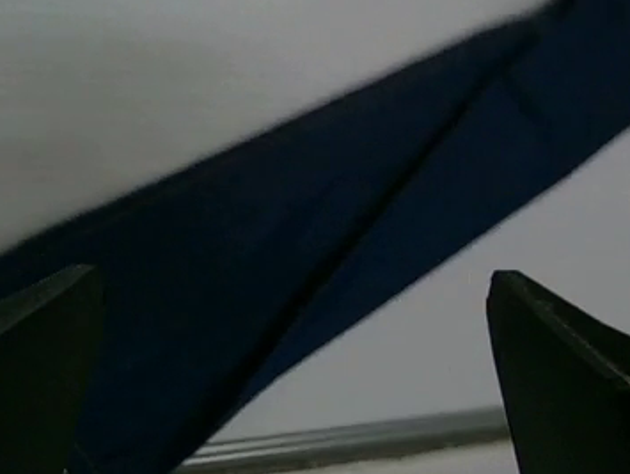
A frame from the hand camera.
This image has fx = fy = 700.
In this image, the depth of the surface at column 244, row 196 is roughly 32.6 centimeters.
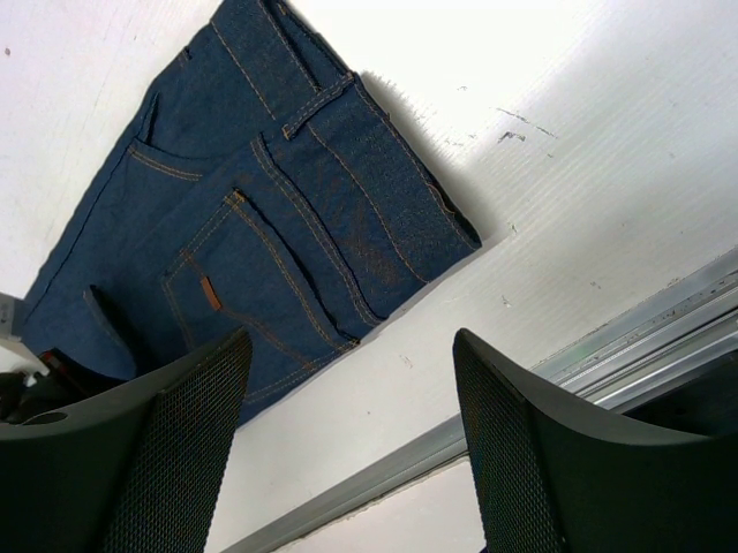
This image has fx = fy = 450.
In this image, the depth of the surface at column 343, row 487 is roughly 43.9 centimeters.
